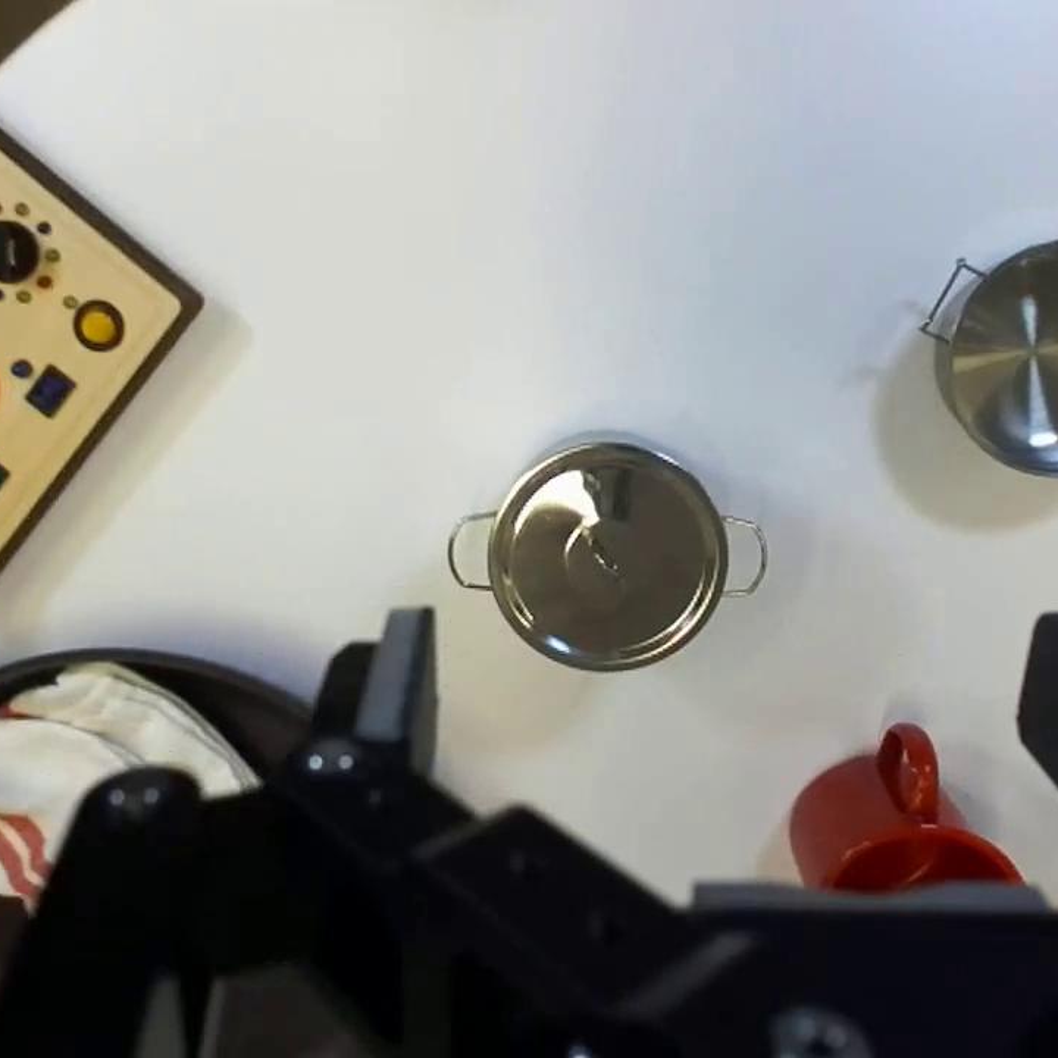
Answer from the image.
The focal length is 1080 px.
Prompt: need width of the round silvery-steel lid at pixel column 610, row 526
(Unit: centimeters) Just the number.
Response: 9.8

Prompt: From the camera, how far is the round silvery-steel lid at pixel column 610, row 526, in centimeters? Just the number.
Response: 44.4

